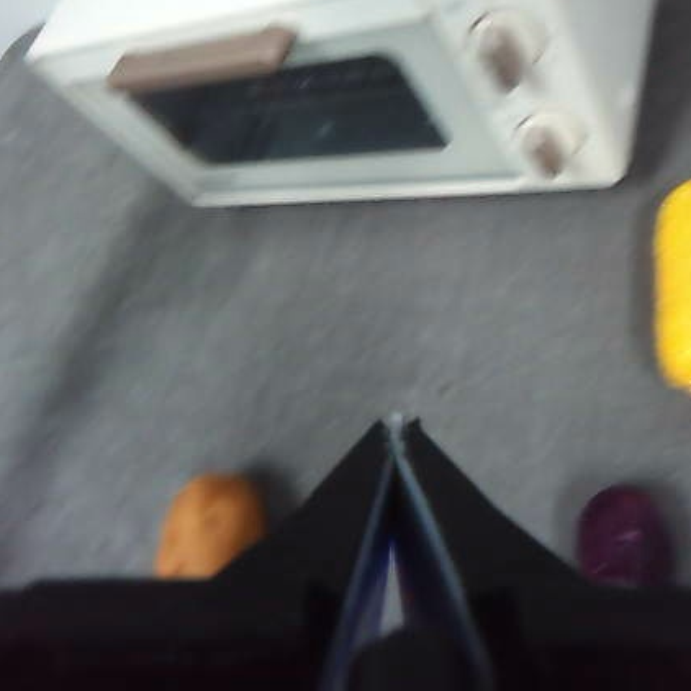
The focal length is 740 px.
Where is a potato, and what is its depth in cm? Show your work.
Pixel: (210, 523)
Endpoints: (162, 525), (266, 525)
Apparent size = 266 - 162 = 104 px
Actual size ~ 6.1 cm
Distance = focal length * actual size / apparent size = 740 * 6.1 / 104 = 43.4 cm
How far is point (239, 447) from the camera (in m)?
0.517
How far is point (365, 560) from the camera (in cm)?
9.1
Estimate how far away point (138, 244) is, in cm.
68.2
